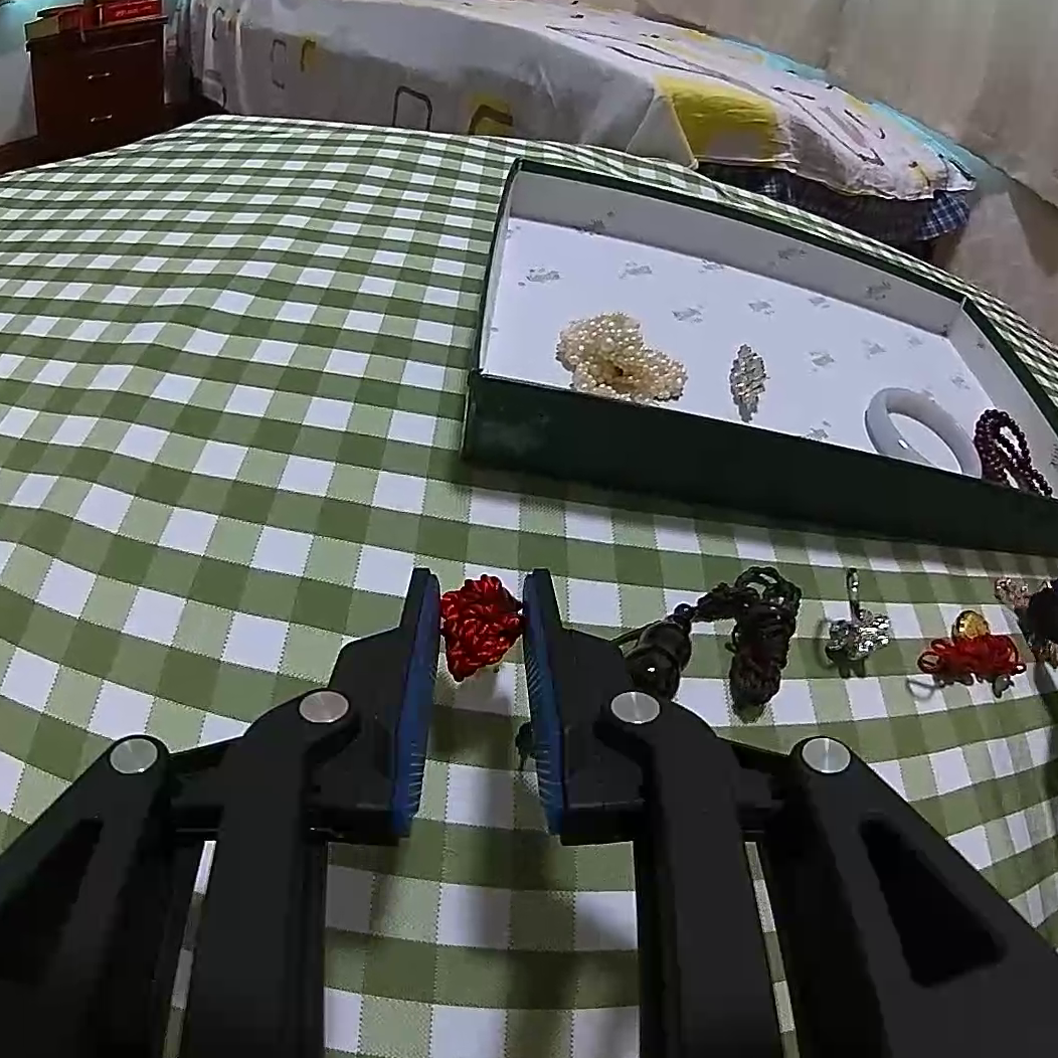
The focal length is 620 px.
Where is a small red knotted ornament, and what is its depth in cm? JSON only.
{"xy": [479, 611], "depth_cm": 12.3}
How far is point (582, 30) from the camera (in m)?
0.787
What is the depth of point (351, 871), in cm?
10.5
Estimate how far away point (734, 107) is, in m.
0.575
